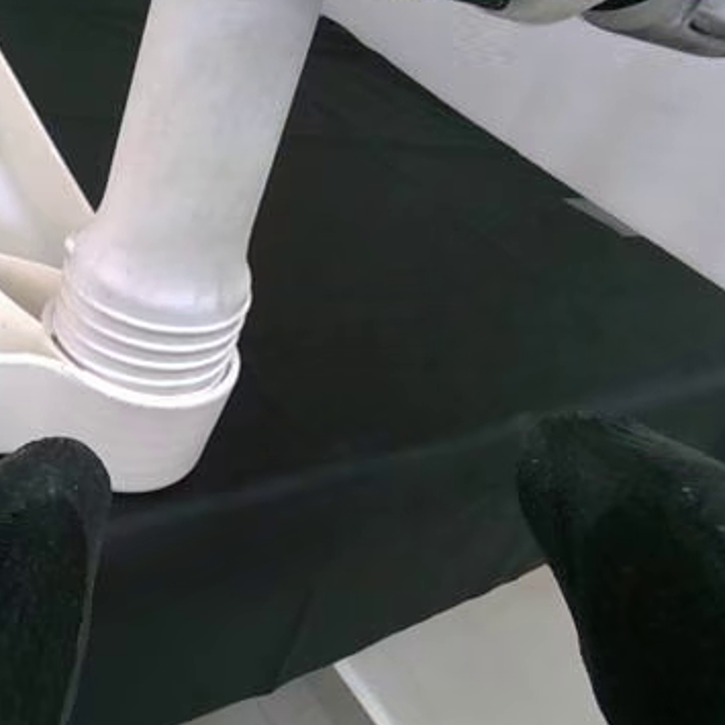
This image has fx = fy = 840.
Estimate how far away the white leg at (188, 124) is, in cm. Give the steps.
Physical size ≈ 3.8 cm
Opposite edges: (127, 106), (274, 149)
Size in the image = √((274 - 127)² + (149 - 106)²) = 153 px
Distance from the camera = focal length · physical size / size in the image = 840 · 3.8 / 153 = 20.9 cm
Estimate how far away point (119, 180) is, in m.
0.218
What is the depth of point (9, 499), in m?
0.080
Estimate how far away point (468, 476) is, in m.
0.344
